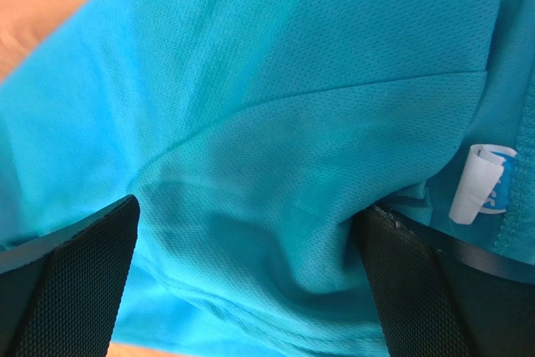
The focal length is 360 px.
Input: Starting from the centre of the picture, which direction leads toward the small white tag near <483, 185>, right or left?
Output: right
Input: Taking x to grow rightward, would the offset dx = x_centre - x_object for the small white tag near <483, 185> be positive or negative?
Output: negative
